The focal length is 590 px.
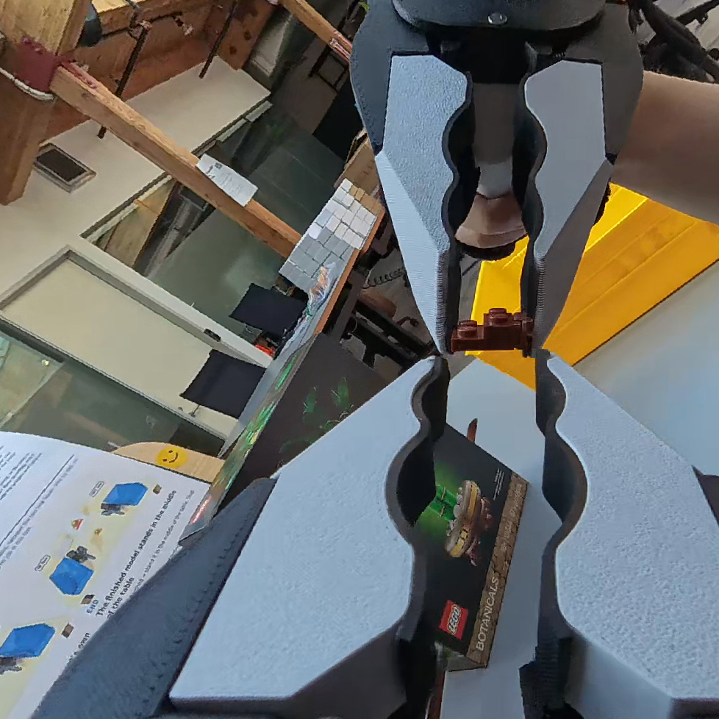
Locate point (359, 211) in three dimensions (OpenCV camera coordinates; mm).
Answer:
(67, -870, 3767)

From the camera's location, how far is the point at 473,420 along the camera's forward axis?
2.587 ft

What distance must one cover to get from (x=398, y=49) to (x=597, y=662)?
19.6cm

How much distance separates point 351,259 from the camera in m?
3.29

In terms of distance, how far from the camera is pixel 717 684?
0.05 meters

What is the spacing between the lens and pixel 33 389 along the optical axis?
4888 mm

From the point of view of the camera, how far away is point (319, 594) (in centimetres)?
7.6

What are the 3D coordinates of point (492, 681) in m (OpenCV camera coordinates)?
(0.113, 0.269, 0.457)

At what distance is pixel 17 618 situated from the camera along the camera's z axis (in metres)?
0.48

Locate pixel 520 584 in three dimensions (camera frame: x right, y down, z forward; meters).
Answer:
(0.148, 0.204, 0.500)

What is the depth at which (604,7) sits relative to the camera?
0.20 metres

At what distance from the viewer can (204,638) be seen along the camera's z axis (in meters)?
0.07

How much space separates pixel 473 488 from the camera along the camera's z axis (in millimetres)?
542
